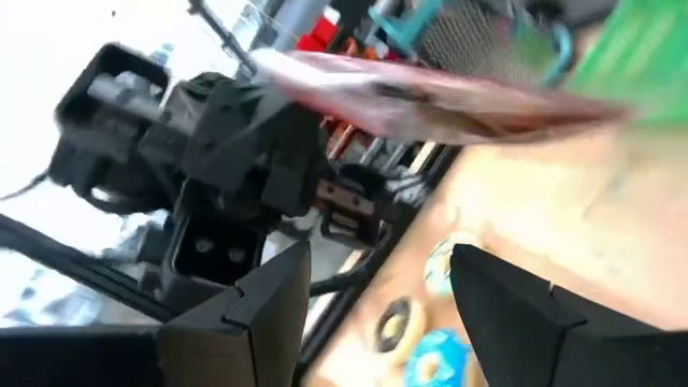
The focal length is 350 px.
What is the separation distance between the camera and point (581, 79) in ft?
1.13

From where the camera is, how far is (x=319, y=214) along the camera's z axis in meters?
0.23

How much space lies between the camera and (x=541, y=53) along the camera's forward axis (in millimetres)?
456

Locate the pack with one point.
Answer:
[431, 91]

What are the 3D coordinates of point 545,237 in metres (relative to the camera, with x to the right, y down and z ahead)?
(0.196, 0.041, 0.339)

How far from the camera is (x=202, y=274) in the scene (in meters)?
0.19

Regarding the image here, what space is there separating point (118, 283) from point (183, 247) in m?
0.51

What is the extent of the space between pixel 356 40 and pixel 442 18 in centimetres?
181.1

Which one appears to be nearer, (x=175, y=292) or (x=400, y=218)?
(x=175, y=292)

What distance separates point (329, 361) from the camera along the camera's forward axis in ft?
2.00

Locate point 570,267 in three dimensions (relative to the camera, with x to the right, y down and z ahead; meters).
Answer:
(0.194, 0.062, 0.296)

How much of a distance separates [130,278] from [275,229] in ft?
1.71

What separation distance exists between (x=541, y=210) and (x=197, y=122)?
0.34 metres

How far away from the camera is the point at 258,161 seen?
7.04 inches

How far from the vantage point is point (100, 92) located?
170mm

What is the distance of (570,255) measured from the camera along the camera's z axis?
0.30 m

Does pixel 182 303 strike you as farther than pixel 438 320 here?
No

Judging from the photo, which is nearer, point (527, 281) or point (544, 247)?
point (527, 281)
